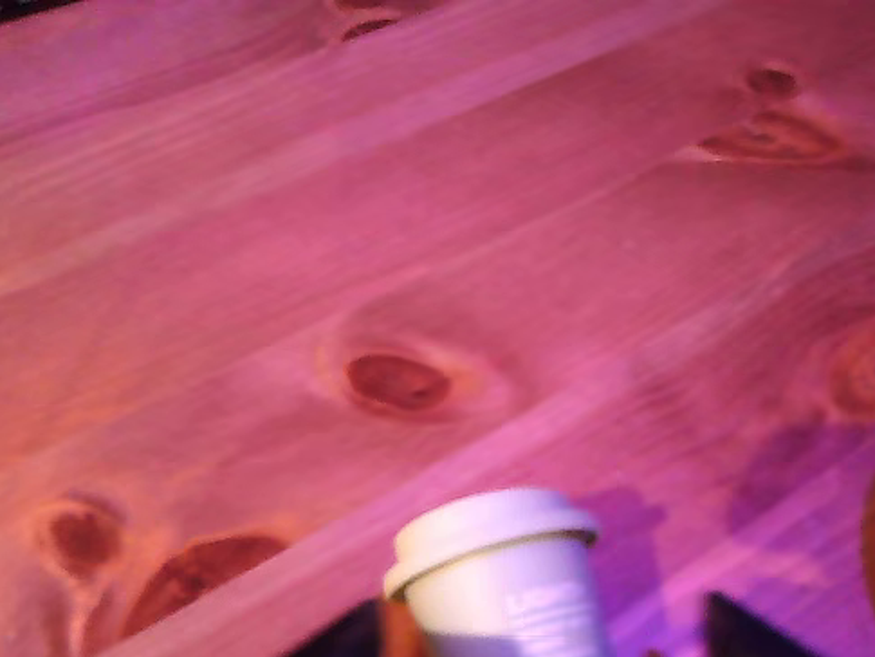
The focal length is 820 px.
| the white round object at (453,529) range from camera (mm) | 119 |
